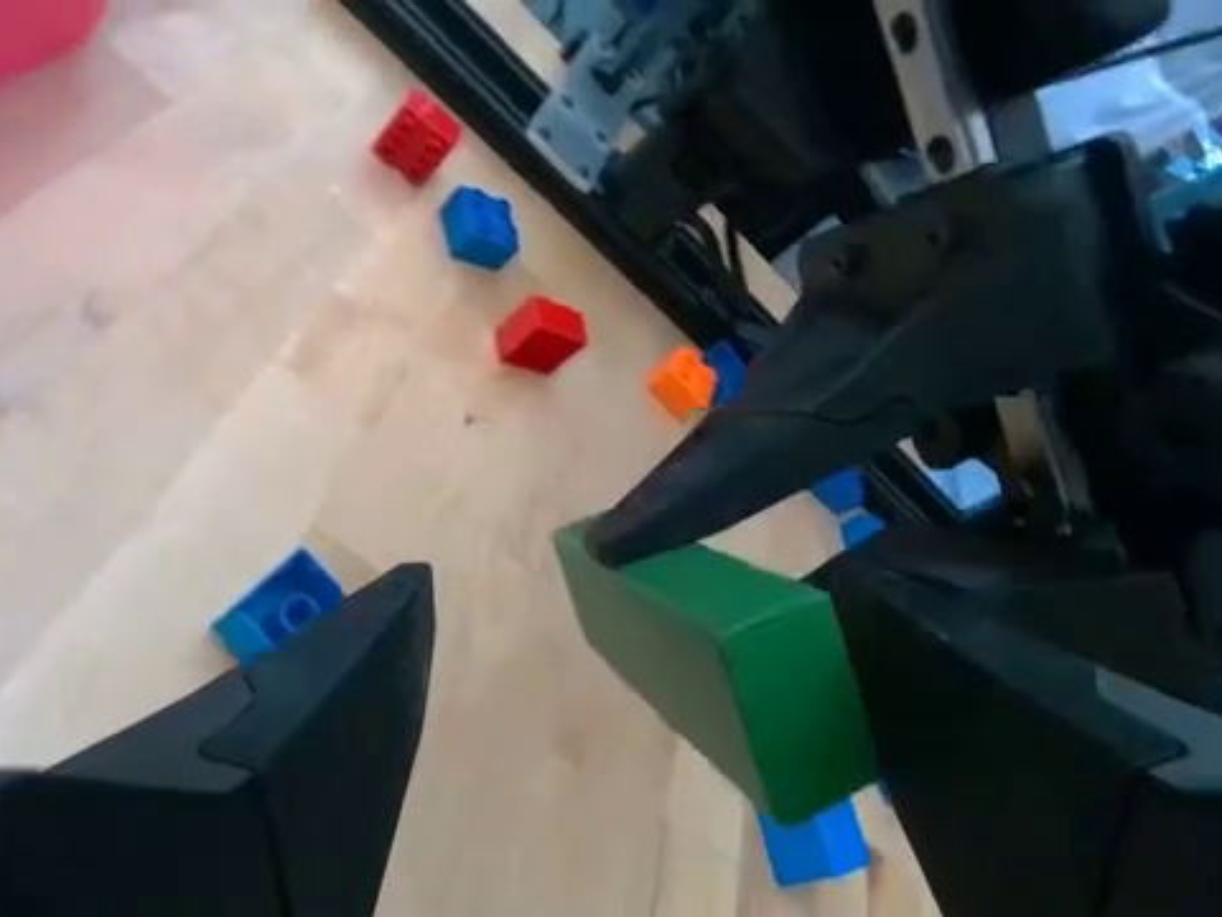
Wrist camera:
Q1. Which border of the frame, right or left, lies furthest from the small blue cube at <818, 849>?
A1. left

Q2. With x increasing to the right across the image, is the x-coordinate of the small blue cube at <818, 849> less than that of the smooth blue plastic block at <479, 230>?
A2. no

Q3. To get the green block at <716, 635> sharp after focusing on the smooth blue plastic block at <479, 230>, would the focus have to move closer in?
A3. yes

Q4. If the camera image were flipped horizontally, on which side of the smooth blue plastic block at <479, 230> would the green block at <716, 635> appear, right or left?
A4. left

